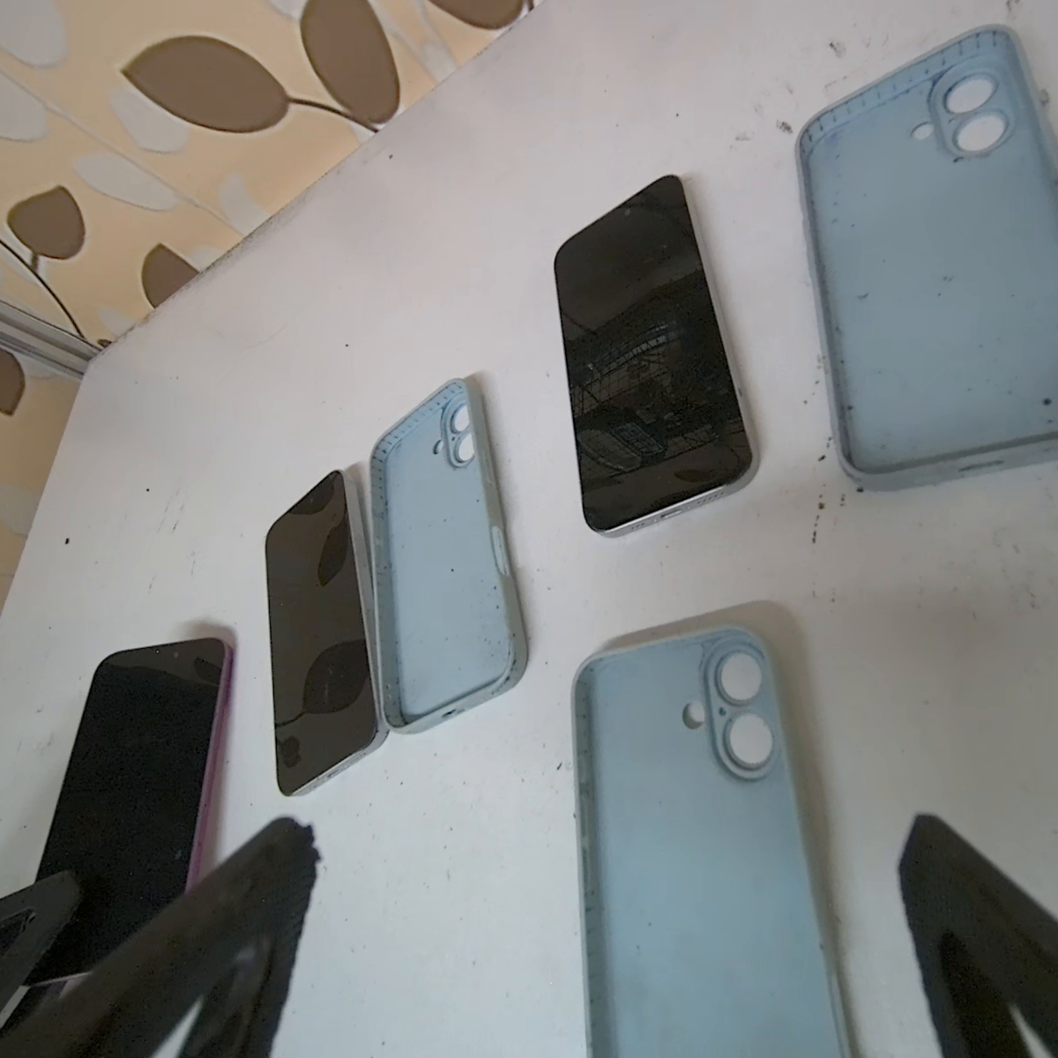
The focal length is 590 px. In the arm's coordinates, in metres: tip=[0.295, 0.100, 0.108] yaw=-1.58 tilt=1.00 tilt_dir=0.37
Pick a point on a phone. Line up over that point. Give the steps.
Phone: at (656, 409)
Where the gripper would land: (768, 832)
Offset right in the image ~ -0.023 m
Offset up in the image ~ 0.139 m
Image right, in the arm's axes = (cos(yaw), sin(yaw)) = (cos(-1.58), sin(-1.58)) = (-0.009, -1.000)
Image up, in the arm's axes = (-sin(yaw), cos(yaw)) = (1.000, -0.009)
Move = offset right * image right + offset up * image up = -0.023 * (-0.009, -1.000) + 0.139 * (1.000, -0.009) = (0.139, 0.022) m
Goal = tip + move = (0.295, 0.100) + (0.139, 0.022) = (0.434, 0.122) m
Distance to move = sqrt(0.139**2 + 0.022**2) = 0.141 m
Lined up to begin with (within 0.02 m)? 0.141 >= 0.02, so no
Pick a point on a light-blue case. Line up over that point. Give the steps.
Light-blue case: at (703, 935)
Where the gripper would land: (768, 832)
Offset right in the image ~ -0.023 m
Offset up in the image ~ -0.026 m
Image right, in the arm's axes = (cos(yaw), sin(yaw)) = (cos(-1.58), sin(-1.58)) = (-0.009, -1.000)
Image up, in the arm's axes = (-sin(yaw), cos(yaw)) = (1.000, -0.009)
Move = offset right * image right + offset up * image up = -0.023 * (-0.009, -1.000) + (-0.026) * (1.000, -0.009) = (-0.026, 0.023) m
Goal = tip + move = (0.295, 0.100) + (-0.026, 0.023) = (0.269, 0.123) m
Distance to move = sqrt((-0.026)**2 + 0.023**2) = 0.035 m
Lined up to begin with (within 0.02 m)? 0.035 >= 0.02, so no
